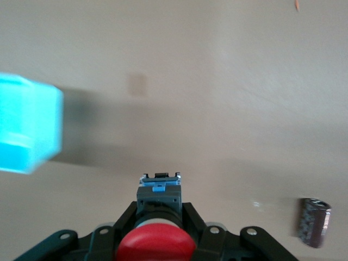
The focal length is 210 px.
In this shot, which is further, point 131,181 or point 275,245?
point 131,181

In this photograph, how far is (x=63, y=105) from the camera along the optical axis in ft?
0.965

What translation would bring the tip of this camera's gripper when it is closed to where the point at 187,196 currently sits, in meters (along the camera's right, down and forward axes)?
(0.028, 0.031, 0.146)

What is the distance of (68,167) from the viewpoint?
309 millimetres

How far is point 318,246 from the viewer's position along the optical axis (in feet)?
0.946

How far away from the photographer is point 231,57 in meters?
0.276

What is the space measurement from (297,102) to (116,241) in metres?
0.280

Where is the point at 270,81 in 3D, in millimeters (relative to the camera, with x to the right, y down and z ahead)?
(126, -68, 279)

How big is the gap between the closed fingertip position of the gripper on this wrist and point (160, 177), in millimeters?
27

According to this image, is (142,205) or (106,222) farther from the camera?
(106,222)

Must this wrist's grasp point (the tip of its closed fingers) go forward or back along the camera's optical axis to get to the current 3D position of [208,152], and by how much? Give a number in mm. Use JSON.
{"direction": "forward", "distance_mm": 134}

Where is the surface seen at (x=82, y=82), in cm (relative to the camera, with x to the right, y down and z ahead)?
(-12.7, -6.9, 28.8)

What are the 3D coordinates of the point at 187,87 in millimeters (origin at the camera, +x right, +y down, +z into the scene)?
(16, -61, 284)

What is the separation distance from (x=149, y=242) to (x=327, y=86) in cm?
30.1

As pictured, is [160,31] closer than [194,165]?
Yes

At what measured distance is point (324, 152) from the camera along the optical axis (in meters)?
0.293

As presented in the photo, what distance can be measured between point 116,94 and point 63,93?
0.247 ft

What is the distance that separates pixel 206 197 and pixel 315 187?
15.9 centimetres

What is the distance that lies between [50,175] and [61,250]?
252 millimetres

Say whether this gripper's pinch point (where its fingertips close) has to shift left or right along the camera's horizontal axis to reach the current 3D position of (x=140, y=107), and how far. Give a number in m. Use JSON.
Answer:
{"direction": "left", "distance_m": 0.038}

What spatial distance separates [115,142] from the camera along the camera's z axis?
0.301 metres

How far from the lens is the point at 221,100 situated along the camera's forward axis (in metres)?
0.285

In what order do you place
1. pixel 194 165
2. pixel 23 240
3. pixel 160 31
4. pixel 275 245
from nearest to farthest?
pixel 275 245
pixel 160 31
pixel 194 165
pixel 23 240

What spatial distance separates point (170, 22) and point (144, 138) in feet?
0.517

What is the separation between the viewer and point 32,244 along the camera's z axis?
332 mm

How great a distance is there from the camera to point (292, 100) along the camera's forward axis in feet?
0.926

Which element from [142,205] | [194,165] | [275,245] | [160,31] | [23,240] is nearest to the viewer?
[275,245]
